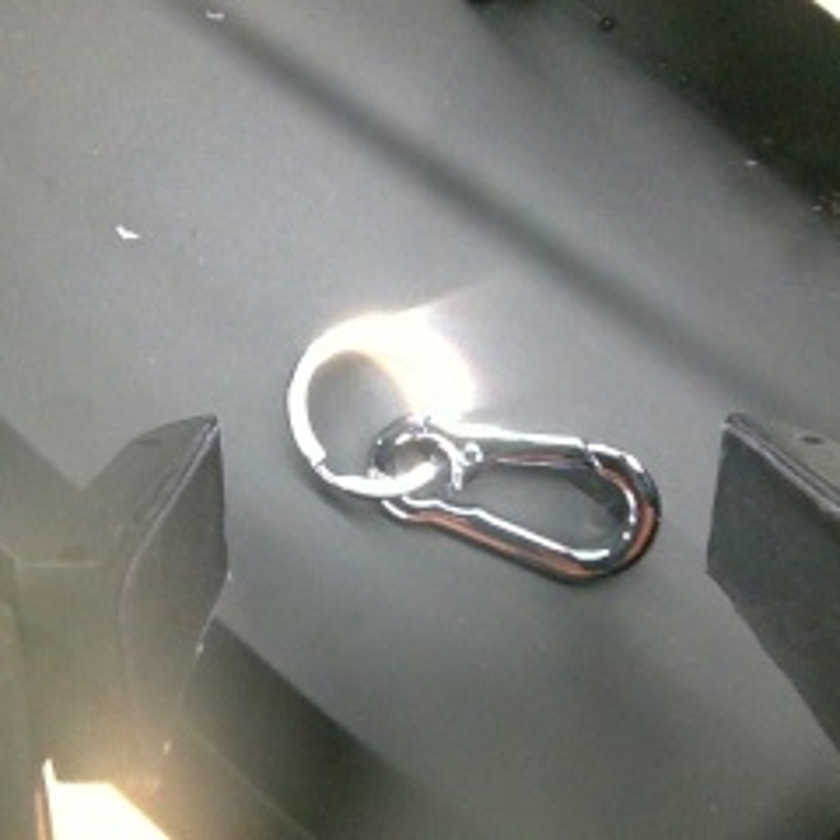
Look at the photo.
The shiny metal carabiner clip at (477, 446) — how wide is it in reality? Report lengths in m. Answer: 0.022
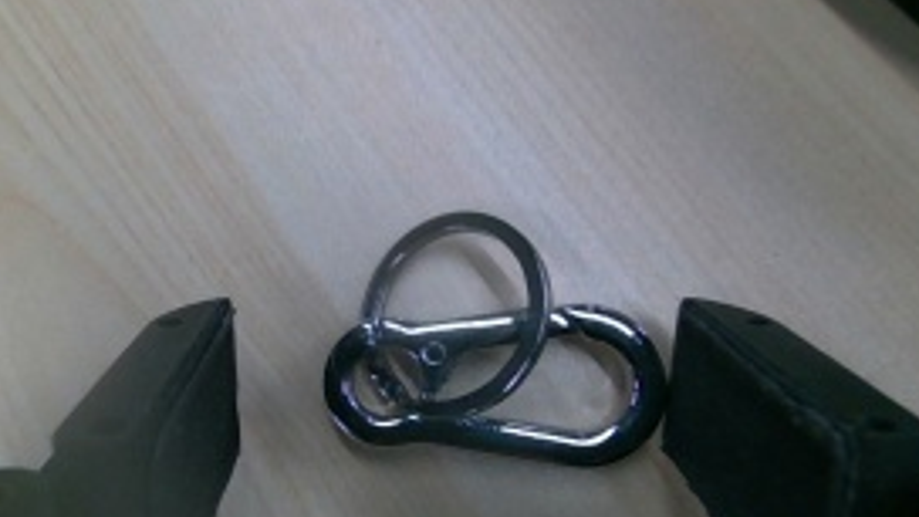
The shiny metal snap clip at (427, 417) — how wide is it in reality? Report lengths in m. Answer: 0.044
